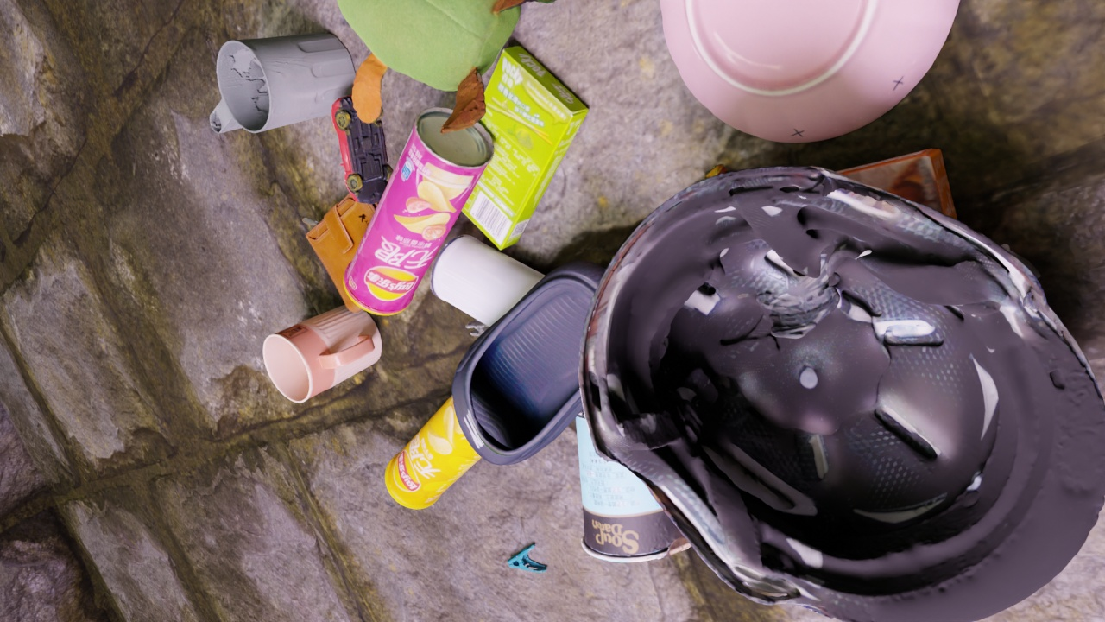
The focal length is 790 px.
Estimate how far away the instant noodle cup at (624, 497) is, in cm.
67.7
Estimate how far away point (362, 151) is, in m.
0.767
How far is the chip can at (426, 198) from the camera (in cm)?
71.5
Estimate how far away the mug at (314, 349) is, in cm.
89.3
